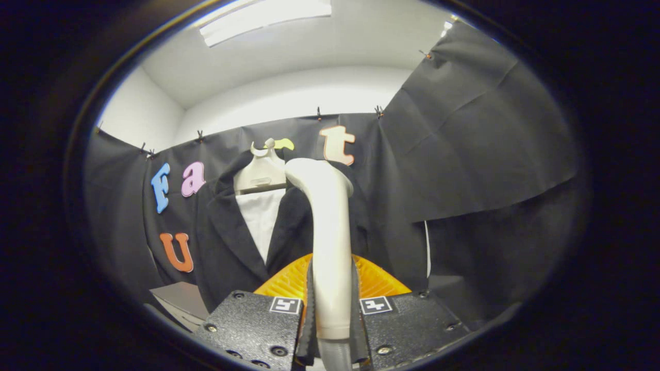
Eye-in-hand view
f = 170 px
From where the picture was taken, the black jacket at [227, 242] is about 25.1 cm away.
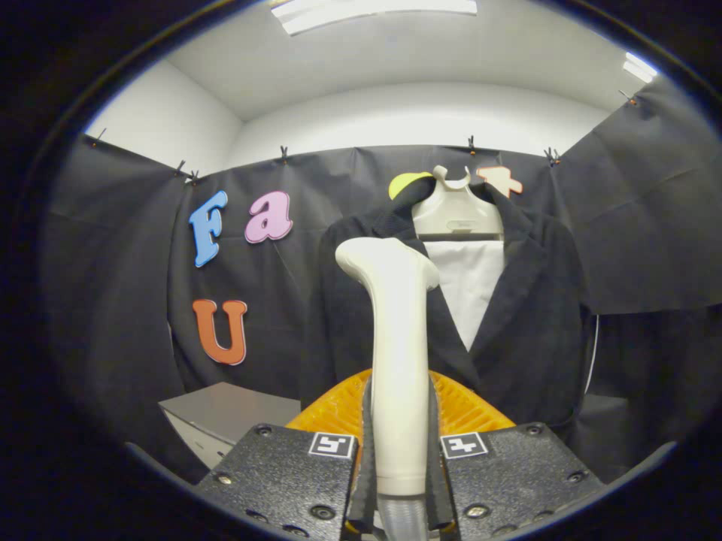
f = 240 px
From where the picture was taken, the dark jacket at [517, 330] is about 24.0 cm away.
